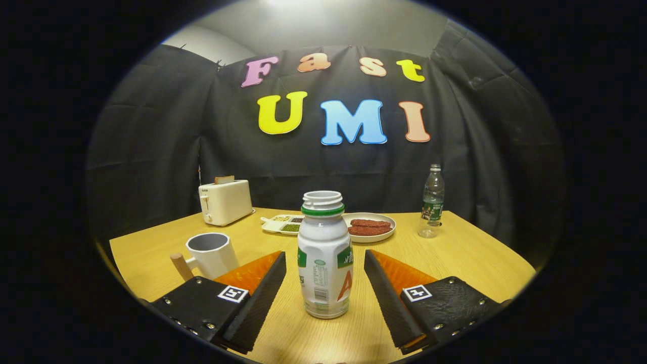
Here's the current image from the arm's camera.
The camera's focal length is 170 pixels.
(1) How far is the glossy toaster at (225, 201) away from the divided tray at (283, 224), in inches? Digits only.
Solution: 10.3
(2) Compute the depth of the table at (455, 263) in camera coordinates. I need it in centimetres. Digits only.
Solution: 24.4
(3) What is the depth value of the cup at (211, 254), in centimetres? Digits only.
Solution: 18.4
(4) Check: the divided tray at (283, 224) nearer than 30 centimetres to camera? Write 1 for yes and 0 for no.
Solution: 0
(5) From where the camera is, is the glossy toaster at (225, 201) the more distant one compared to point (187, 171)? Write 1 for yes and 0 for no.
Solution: 0
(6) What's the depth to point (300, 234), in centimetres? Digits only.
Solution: 15.5
